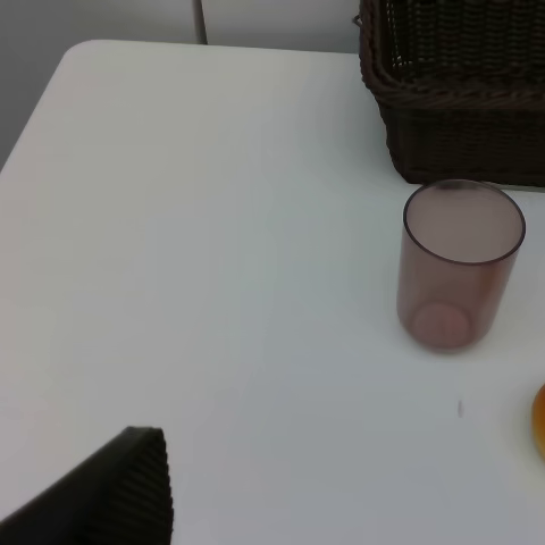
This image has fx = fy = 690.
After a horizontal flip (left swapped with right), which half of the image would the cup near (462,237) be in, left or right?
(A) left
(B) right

(A) left

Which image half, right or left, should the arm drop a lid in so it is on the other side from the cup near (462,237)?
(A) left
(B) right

(A) left

